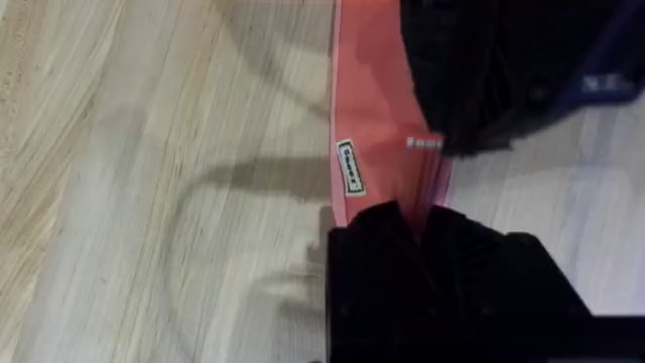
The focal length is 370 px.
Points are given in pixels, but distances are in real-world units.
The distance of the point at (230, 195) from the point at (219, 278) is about 0.06 m.
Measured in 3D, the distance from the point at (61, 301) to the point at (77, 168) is 0.10 m.
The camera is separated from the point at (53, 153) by 0.28 m.
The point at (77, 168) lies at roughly 0.28 m from the camera.
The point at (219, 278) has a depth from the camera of 0.28 m.
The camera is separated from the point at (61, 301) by 0.28 m.
